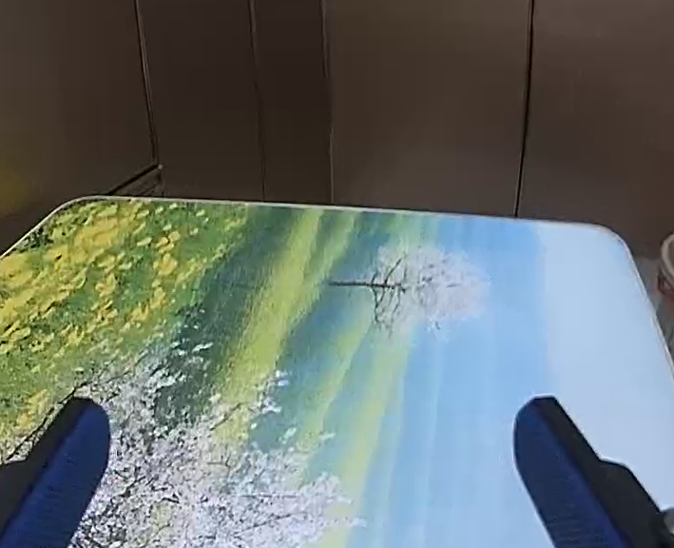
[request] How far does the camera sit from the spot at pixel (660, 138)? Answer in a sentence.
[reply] Looking through the camera, the spot at pixel (660, 138) is about 104.1 centimetres away.
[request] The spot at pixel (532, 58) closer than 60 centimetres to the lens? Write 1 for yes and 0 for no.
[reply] 0
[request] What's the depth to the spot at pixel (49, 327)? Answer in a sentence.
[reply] In this image, the depth of the spot at pixel (49, 327) is roughly 41.3 centimetres.
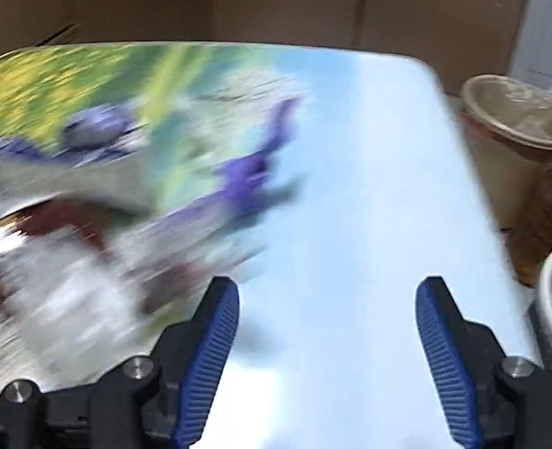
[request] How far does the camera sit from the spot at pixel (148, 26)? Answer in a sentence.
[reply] Looking through the camera, the spot at pixel (148, 26) is about 88.1 centimetres away.
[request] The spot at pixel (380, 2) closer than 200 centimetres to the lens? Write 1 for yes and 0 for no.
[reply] 1
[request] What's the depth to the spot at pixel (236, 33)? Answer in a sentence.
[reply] In this image, the depth of the spot at pixel (236, 33) is roughly 120.3 centimetres.
